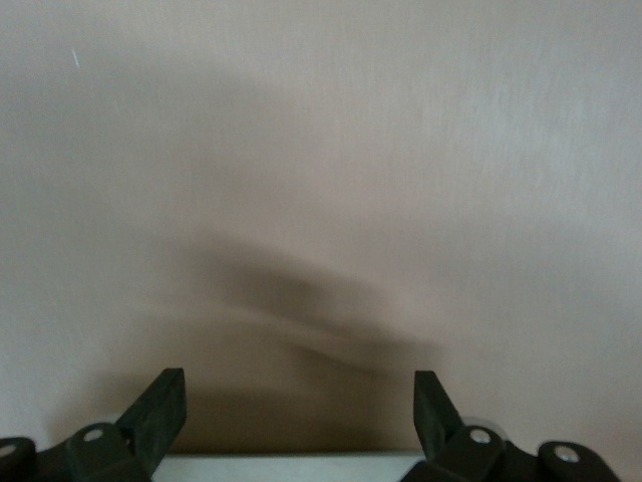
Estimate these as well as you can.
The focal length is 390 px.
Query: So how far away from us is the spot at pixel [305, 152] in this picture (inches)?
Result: approx. 7.0 inches
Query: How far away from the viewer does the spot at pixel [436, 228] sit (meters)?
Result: approx. 0.189 meters
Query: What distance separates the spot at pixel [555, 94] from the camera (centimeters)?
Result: approx. 16.9 centimeters
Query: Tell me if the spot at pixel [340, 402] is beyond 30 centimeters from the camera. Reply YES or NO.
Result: NO
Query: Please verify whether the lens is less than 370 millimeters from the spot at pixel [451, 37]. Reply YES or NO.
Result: YES
